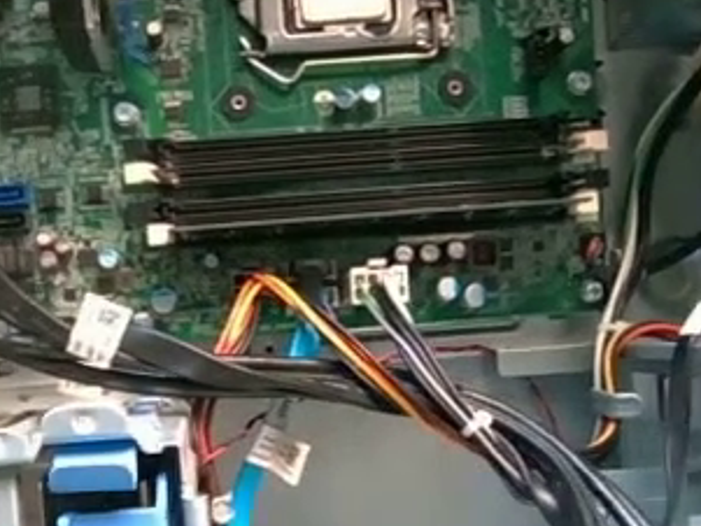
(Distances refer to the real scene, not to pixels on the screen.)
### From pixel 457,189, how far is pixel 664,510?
Around 12.3 cm.

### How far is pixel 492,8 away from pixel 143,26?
Around 12.1 cm.

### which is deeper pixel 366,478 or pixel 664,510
Pixel 366,478.

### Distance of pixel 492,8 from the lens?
Around 34.3 cm.

